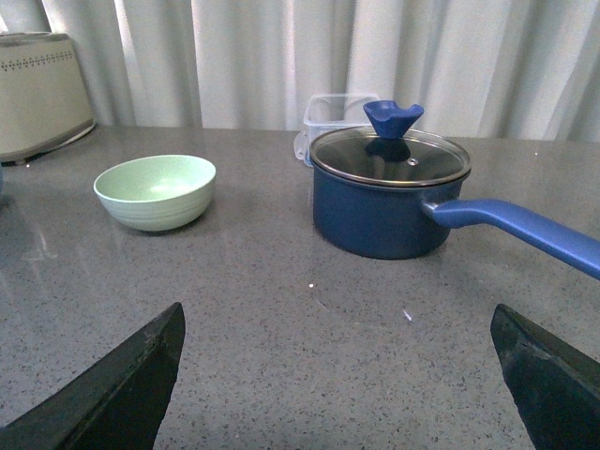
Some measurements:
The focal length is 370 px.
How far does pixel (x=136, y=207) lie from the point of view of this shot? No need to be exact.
38cm
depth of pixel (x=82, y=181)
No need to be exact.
55cm
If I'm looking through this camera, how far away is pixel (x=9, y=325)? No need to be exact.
31cm
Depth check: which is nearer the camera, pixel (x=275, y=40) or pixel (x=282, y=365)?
Pixel (x=282, y=365)
